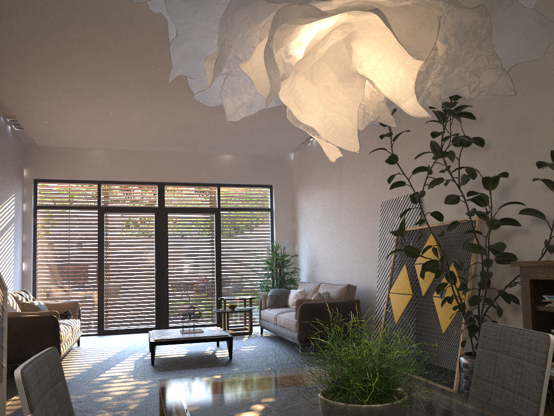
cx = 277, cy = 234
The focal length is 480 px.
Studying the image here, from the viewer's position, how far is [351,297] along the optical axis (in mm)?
6733

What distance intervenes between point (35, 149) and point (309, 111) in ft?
29.1

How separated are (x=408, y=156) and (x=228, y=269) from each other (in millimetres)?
4978

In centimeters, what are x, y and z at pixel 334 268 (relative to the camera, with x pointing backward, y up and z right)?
(-804, -57, 96)

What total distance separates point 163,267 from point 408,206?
5.29 meters

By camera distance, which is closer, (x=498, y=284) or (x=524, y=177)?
(x=524, y=177)

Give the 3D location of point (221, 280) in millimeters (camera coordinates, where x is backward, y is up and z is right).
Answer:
(-9618, -932, -1113)

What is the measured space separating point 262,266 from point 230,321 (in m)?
1.29

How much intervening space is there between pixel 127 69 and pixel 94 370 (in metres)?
3.52

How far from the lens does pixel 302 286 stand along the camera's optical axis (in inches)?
330

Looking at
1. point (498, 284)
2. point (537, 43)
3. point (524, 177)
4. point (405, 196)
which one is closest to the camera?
point (537, 43)

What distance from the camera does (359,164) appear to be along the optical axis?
280 inches

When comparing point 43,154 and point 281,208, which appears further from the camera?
point 281,208

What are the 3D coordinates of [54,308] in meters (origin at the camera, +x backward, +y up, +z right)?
(-7.39, -1.14, -3.43)

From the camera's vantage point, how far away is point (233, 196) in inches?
389

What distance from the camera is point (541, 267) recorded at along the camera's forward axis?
3.39 metres

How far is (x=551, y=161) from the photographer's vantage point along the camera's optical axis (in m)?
3.80

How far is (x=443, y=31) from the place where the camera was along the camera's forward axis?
4.30ft

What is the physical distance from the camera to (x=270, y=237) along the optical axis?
10.0 metres

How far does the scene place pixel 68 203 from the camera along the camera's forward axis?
9.00 m

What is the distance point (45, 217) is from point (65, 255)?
2.57ft

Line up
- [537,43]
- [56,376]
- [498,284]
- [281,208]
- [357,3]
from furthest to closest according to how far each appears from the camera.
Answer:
[281,208], [498,284], [56,376], [537,43], [357,3]

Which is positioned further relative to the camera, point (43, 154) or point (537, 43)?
point (43, 154)
